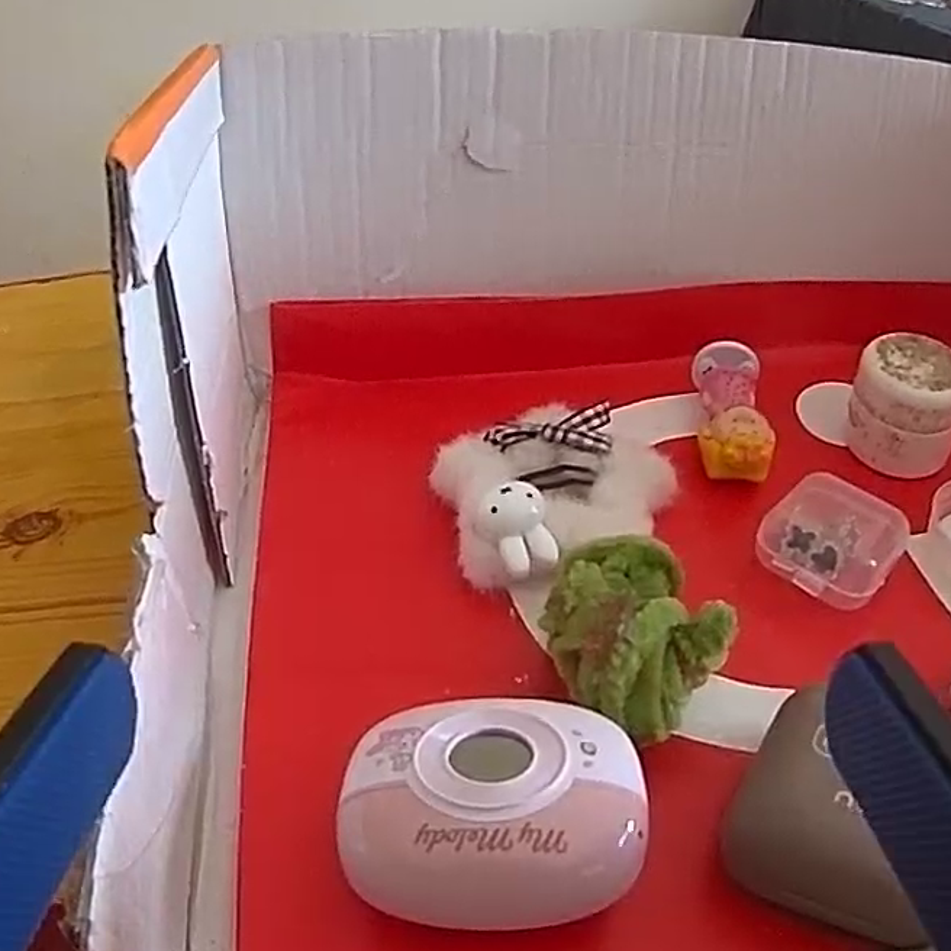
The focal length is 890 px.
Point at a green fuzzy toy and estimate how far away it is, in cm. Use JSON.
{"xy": [625, 642], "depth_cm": 15.8}
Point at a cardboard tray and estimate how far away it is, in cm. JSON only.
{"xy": [408, 165], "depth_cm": 24.3}
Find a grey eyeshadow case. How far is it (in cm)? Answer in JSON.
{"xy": [795, 840], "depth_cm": 12.8}
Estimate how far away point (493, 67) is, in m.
0.23
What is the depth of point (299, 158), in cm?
23.5
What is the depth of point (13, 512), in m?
0.23
